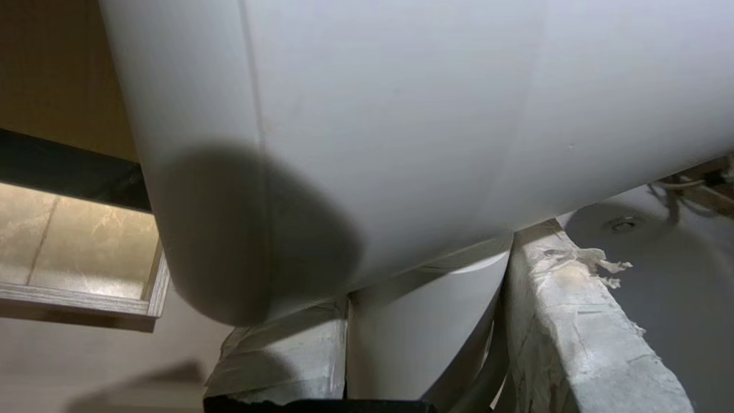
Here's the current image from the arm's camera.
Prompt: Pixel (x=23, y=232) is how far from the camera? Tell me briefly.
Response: The depth of pixel (x=23, y=232) is 874 millimetres.

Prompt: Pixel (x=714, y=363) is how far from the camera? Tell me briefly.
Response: The depth of pixel (x=714, y=363) is 1007 millimetres.

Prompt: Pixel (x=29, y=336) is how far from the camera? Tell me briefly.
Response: The depth of pixel (x=29, y=336) is 638 millimetres.

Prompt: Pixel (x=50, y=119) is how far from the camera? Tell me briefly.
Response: The depth of pixel (x=50, y=119) is 505 millimetres.

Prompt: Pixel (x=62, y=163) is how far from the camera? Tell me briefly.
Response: The depth of pixel (x=62, y=163) is 734 millimetres.

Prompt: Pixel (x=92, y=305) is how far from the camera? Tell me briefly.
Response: The depth of pixel (x=92, y=305) is 588 millimetres.

